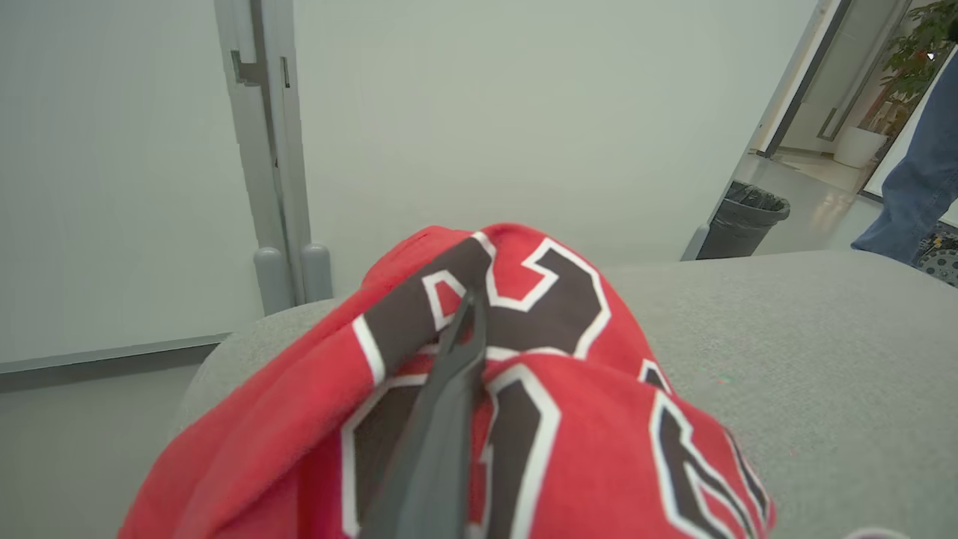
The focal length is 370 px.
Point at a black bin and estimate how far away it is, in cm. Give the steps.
Location: (748, 218)
Endpoints: (714, 215), (762, 240)
Size in the image = √((762 - 714)² + (240 - 215)²) = 54 px
Physical size ≈ 13.9 cm
Distance from the camera = focal length · physical size / size in the image = 370 · 13.9 / 54 = 95.2 cm
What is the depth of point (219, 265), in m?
0.53
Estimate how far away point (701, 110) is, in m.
0.72
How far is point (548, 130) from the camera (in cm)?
61.8
